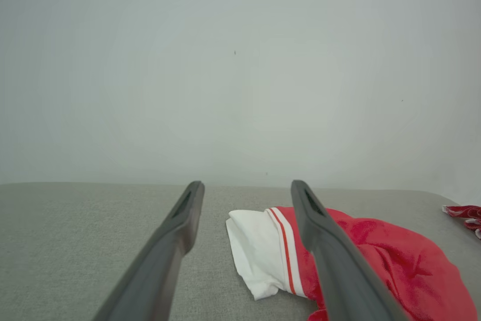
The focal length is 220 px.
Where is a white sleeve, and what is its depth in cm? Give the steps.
Position in the image: (252, 230)
Endpoints: (248, 210), (267, 296)
Span in the image = √((267 - 248)² + (296 - 210)²) = 88 px
Physical span ≈ 11.0 cm
Depth = focal length · physical span / span in the image = 220 · 11.0 / 88 = 27.5 cm
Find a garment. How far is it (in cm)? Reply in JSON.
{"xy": [274, 262], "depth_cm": 23.4}
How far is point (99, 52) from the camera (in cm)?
48.0
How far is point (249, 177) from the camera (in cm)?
70.3
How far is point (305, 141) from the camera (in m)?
0.684
